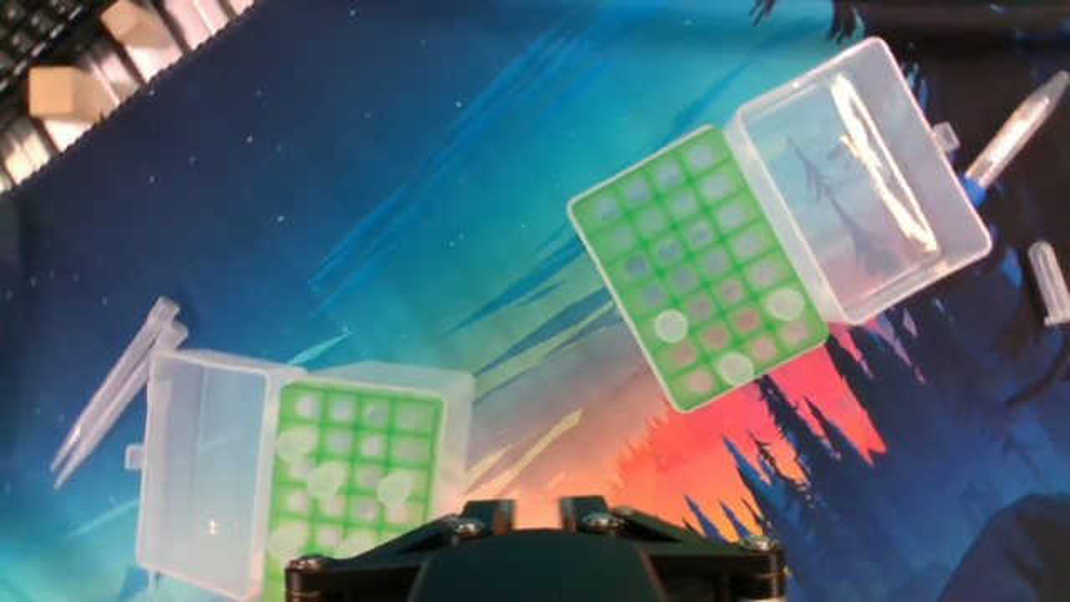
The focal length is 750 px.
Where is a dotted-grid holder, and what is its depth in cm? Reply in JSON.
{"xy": [358, 432], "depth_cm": 39.5}
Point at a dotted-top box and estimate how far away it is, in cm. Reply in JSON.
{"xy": [708, 290], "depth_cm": 38.1}
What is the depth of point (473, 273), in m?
0.52
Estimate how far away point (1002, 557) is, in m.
0.51
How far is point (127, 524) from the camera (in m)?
0.54
